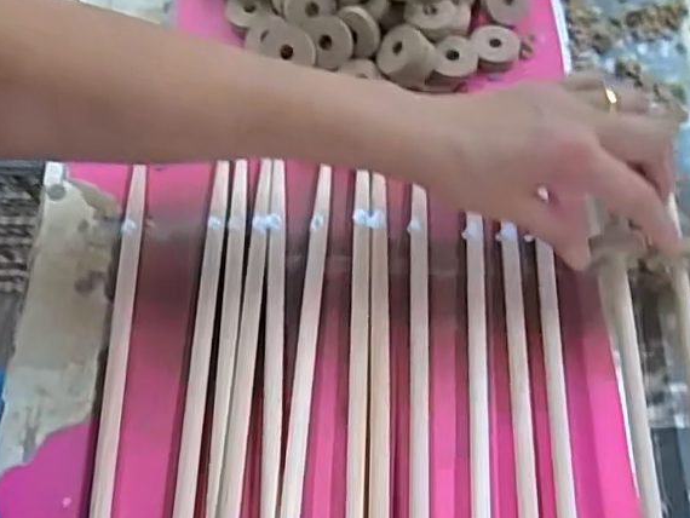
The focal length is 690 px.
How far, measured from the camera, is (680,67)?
0.483 metres

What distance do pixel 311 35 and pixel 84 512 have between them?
0.322m

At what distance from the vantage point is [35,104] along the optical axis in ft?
1.089

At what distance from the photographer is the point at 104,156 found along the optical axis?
1.207ft

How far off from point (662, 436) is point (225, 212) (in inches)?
11.47

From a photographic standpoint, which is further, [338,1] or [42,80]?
[338,1]

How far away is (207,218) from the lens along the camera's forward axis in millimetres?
434

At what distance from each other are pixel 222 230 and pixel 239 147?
89 mm

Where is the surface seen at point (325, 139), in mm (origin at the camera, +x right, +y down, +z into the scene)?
(-9, -60, 349)

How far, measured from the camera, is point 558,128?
0.341 metres

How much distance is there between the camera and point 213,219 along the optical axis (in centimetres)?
43.2

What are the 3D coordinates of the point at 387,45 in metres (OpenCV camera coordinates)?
(0.030, -0.143, 0.459)

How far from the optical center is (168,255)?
438 millimetres

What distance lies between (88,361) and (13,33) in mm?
183

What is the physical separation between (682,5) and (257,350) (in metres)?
0.400

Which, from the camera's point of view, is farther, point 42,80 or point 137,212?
point 137,212

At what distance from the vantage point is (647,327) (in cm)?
40.6

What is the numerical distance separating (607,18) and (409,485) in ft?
1.187

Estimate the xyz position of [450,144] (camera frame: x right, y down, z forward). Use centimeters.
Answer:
(5.5, -5.8, 34.8)

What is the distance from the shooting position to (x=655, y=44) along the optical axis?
19.23 inches
